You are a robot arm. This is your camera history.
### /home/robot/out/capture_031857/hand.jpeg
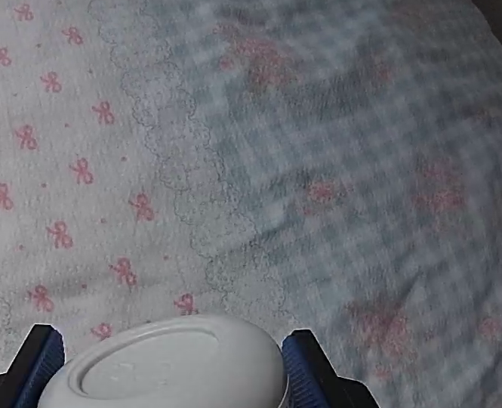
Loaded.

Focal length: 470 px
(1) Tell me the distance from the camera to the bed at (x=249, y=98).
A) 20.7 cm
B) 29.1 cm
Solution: B
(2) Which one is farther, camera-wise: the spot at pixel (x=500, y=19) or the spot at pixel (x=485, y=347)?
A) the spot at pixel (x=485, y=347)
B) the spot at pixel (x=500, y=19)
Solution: B
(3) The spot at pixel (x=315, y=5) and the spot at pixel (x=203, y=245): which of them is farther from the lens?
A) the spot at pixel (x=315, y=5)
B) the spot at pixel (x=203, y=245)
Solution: A
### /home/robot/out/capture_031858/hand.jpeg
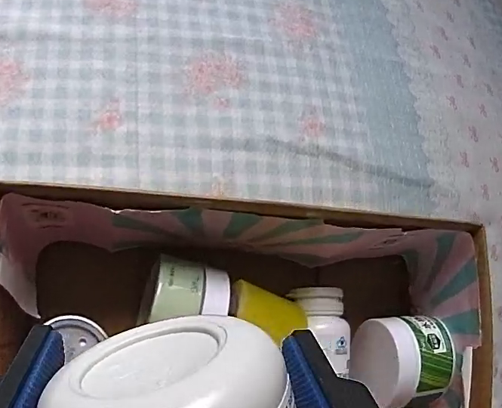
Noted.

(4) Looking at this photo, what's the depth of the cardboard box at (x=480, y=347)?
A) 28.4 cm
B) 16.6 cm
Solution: A
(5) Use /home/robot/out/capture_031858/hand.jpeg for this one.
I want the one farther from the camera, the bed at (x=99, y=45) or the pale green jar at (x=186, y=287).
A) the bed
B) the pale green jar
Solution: A
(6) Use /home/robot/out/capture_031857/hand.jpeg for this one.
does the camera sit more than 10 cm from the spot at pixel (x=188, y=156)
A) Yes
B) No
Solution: A
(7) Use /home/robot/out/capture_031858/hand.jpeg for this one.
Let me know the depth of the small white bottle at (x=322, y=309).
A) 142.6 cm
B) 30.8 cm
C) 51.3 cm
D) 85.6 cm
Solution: B
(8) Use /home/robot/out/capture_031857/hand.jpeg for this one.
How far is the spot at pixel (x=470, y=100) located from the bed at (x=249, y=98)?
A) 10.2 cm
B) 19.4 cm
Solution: B
